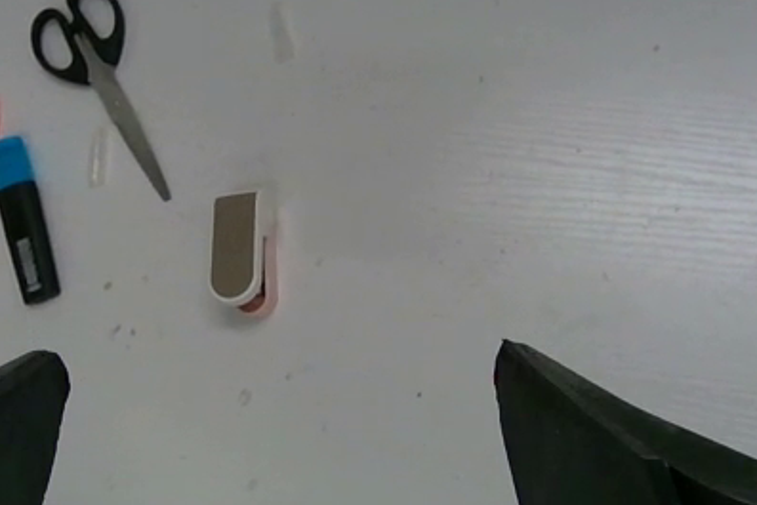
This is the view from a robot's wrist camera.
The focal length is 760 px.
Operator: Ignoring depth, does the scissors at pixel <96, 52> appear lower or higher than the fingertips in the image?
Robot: In the image, the scissors at pixel <96, 52> appears higher than the fingertips.
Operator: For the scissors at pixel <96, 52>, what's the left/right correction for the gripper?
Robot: 12.3 centimeters to the left to line up with the scissors at pixel <96, 52>.
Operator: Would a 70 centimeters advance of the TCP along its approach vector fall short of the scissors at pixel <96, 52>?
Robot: No
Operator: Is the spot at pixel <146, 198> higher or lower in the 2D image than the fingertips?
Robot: The spot at pixel <146, 198> is higher in the 2D image.
